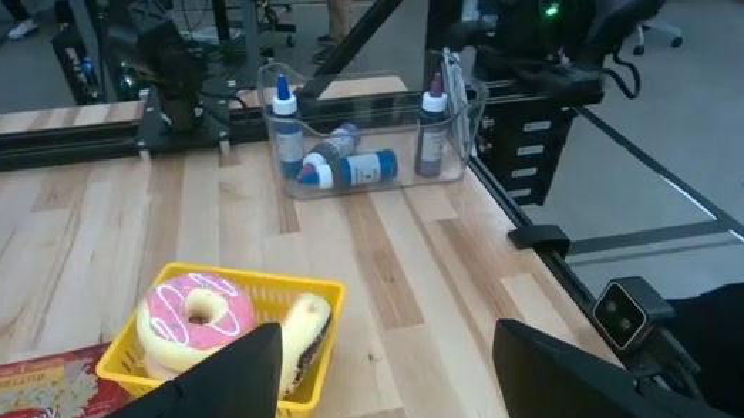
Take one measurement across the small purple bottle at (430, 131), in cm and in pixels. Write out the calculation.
Physical size ≈ 12.0 cm
Opposite edges: (427, 177), (436, 73)
Apparent size = √((436 − 427)² + (177 − 73)²) = 104 px
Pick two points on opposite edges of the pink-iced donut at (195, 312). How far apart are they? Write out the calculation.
Physical size ≈ 7.8 cm
Opposite edges: (142, 346), (236, 287)
Apparent size = √((236 − 142)² + (346 − 287)²) = 111 px
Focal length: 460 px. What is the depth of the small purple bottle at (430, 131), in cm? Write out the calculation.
Distance = focal length × physical size ÷ apparent size = 460 × 12.0 ÷ 104 = 53.1 cm
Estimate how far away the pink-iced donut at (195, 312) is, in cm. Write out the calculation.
Distance = focal length × physical size ÷ apparent size = 460 × 7.8 ÷ 111 = 32.3 cm
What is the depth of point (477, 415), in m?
0.344
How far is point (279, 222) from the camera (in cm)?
52.2
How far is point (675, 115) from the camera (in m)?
2.656
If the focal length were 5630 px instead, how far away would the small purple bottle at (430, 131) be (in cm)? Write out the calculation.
Distance = focal length × physical size ÷ apparent size = 5630 × 12.0 ÷ 104 = 649.6 cm
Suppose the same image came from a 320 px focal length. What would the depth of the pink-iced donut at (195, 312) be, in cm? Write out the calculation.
Distance = focal length × physical size ÷ apparent size = 320 × 7.8 ÷ 111 = 22.5 cm
